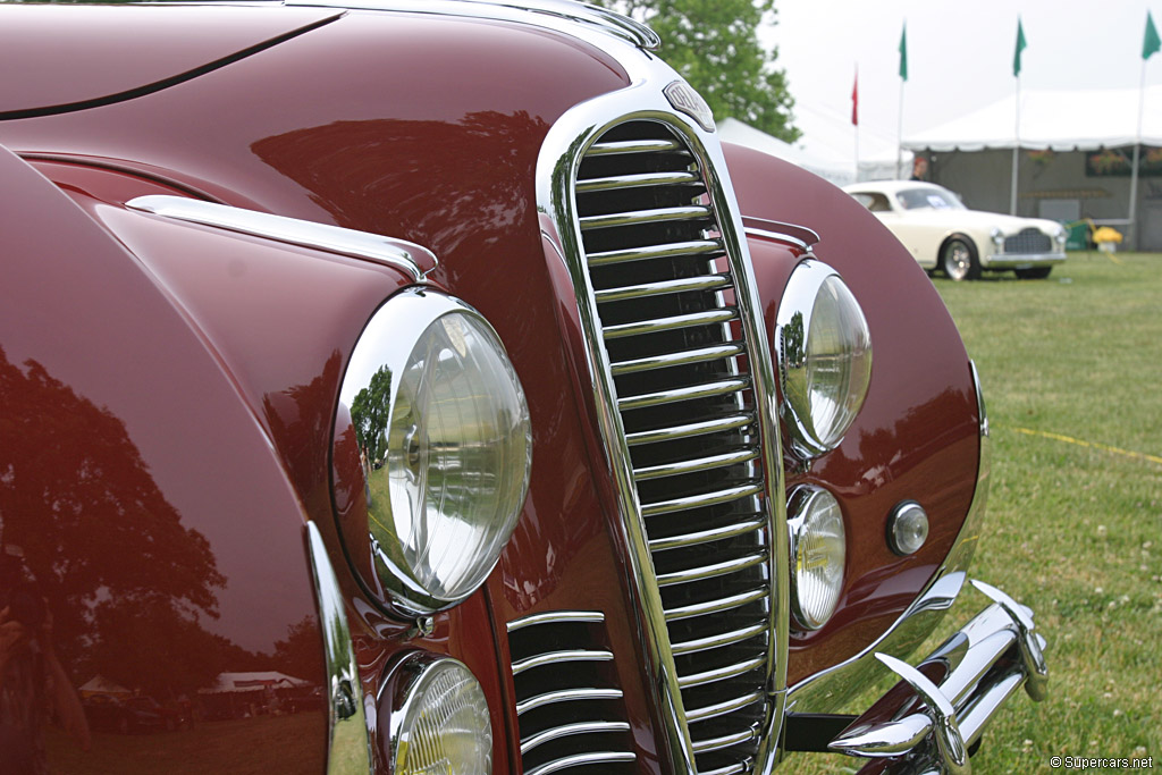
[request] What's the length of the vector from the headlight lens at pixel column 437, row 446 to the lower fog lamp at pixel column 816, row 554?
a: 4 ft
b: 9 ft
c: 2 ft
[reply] c: 2 ft
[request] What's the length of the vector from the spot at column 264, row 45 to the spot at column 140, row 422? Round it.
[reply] 2 ft
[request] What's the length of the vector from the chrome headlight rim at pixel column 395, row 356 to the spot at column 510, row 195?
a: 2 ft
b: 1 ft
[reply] b: 1 ft
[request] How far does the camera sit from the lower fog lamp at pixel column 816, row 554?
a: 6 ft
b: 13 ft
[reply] a: 6 ft
